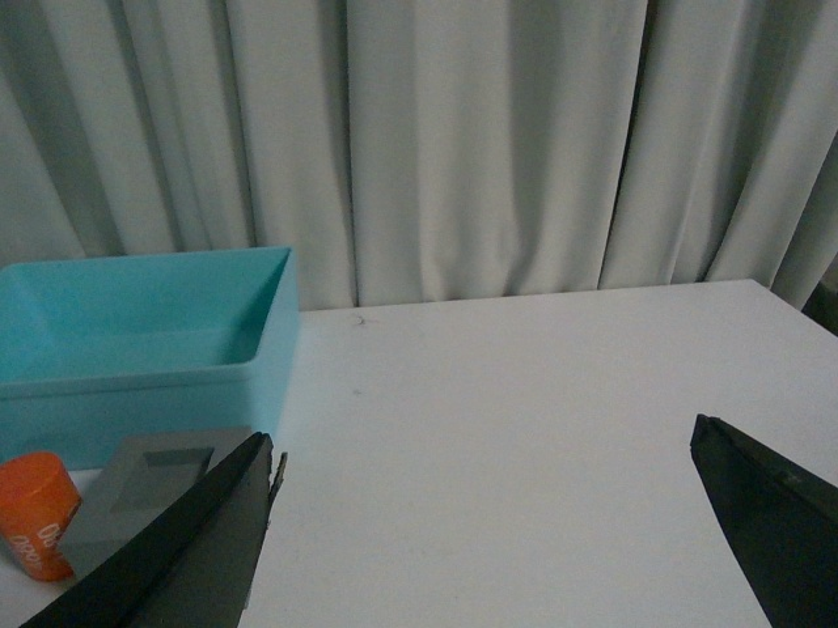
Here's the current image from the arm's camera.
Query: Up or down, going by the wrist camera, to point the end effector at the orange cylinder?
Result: down
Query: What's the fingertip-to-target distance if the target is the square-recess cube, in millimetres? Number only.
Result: 335
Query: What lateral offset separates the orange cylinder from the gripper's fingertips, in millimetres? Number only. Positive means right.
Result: -259
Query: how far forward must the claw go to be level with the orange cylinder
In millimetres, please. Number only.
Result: 151
